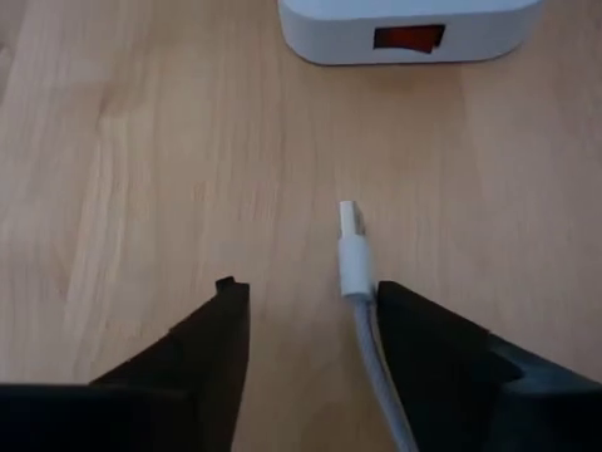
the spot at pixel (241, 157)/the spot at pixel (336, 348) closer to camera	spot at pixel (336, 348)
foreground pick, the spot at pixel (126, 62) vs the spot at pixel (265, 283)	spot at pixel (265, 283)
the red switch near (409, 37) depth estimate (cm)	14
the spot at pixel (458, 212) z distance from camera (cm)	13
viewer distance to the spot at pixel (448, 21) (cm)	13
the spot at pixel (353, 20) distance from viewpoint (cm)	13
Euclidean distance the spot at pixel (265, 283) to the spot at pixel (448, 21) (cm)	10
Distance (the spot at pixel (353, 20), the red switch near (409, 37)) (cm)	2
